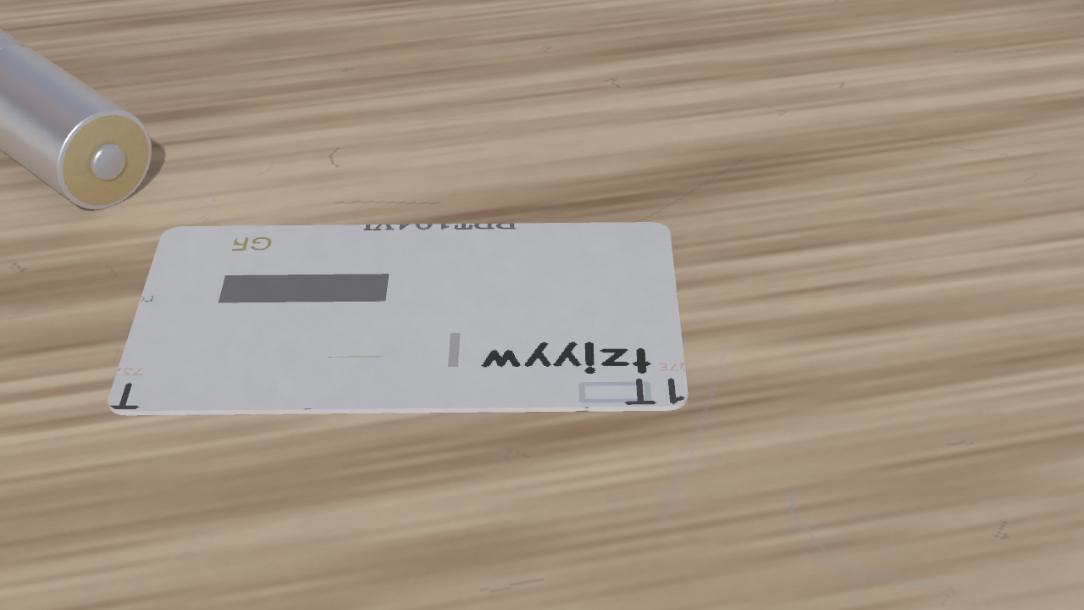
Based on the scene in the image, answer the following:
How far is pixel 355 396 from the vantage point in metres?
0.289

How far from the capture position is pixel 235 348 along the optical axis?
0.300 meters

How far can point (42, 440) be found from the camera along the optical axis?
0.925ft

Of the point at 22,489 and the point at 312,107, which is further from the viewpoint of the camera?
the point at 312,107

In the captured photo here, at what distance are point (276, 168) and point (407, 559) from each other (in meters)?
0.113

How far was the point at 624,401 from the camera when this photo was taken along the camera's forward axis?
11.31 inches

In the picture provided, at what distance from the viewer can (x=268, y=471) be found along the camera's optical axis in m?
0.275

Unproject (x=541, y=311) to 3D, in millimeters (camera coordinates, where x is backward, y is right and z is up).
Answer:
(-308, 0, -1)

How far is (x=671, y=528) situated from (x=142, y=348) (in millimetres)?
90

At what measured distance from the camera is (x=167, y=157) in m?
0.355

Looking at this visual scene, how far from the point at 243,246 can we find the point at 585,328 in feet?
0.205

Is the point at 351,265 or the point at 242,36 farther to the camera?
the point at 242,36

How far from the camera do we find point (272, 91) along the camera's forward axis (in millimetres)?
377

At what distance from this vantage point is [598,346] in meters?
0.300

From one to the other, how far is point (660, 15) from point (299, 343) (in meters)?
0.138

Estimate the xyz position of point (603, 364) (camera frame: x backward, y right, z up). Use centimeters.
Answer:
(-29.5, 0.9, -0.9)

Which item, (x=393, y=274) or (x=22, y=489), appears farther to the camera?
(x=393, y=274)
